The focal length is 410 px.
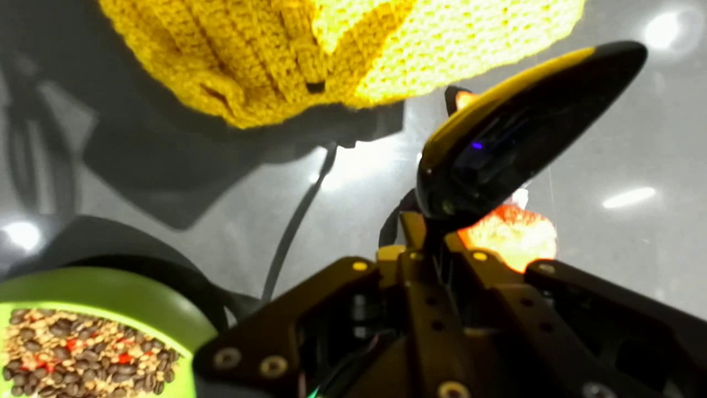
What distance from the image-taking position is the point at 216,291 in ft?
0.991

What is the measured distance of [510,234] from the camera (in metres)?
0.246

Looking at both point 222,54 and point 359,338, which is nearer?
point 359,338

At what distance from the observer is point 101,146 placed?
257 mm

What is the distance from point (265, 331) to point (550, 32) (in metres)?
0.247

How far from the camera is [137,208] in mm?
273

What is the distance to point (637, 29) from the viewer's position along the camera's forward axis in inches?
11.20

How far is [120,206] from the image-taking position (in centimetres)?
27.1

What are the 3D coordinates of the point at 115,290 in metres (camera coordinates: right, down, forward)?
(-0.132, 0.051, 0.225)

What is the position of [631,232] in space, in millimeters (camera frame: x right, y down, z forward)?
(235, 28, 344)

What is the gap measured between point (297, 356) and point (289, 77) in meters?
0.181

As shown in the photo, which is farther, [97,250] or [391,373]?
[97,250]

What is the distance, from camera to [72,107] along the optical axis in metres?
0.247

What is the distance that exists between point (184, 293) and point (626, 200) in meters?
0.355

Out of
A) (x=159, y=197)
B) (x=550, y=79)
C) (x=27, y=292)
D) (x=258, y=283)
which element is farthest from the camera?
(x=258, y=283)

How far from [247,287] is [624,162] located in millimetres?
308

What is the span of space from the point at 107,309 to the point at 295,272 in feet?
0.422

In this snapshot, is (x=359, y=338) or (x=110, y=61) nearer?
(x=359, y=338)

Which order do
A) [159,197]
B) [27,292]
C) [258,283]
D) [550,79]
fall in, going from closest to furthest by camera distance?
1. [550,79]
2. [27,292]
3. [159,197]
4. [258,283]

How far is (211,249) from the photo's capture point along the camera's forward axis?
0.290 m

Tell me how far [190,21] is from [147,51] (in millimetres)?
29

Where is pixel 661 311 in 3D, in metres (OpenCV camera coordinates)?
(0.077, 0.028, 0.102)

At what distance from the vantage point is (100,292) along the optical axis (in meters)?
0.218
